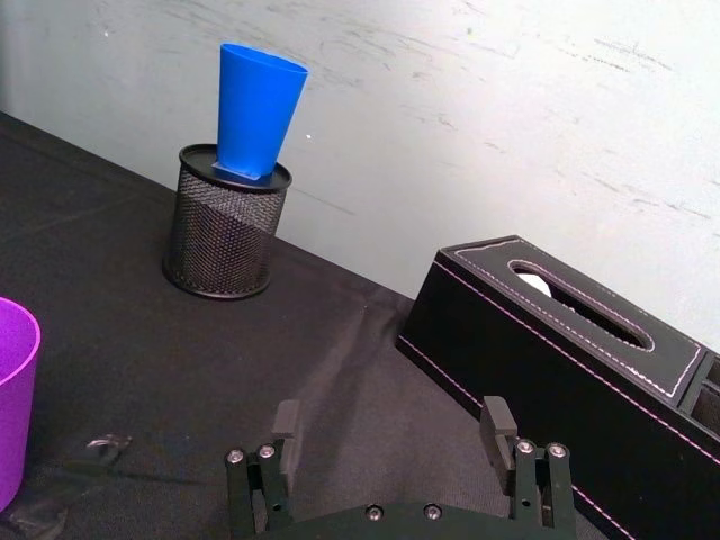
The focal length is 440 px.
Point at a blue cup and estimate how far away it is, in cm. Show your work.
Pixel: (261, 83)
Endpoints: (220, 102), (288, 125)
Size in the image = √((288 - 220)² + (125 - 102)²) = 72 px
Real size ≈ 5.0 cm
Distance = focal length × real size / size in the image = 440 × 5.0 / 72 = 30.6 cm
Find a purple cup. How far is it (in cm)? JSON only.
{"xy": [18, 325], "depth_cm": 17.3}
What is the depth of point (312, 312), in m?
0.371
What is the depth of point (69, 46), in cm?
78.8
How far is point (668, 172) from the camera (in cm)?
54.3
